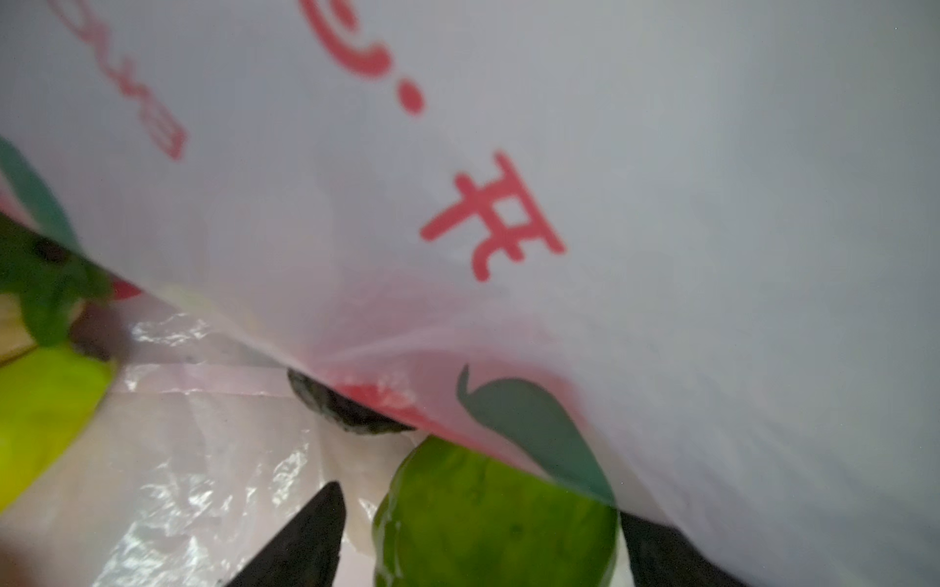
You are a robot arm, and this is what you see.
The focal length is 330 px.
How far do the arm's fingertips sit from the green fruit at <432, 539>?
approx 24 millimetres
